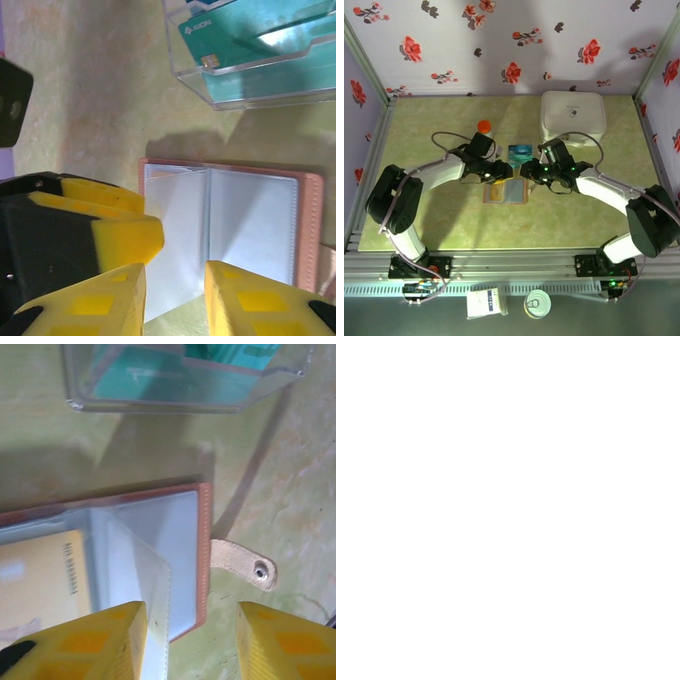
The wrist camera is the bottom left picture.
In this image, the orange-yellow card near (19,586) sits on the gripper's left.
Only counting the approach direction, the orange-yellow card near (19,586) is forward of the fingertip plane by 0.3 inches.
